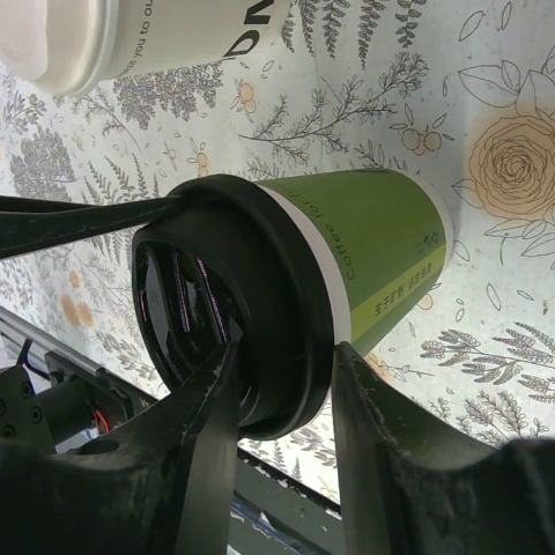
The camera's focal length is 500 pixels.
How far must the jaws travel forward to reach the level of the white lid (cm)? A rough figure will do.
9
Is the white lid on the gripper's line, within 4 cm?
No.
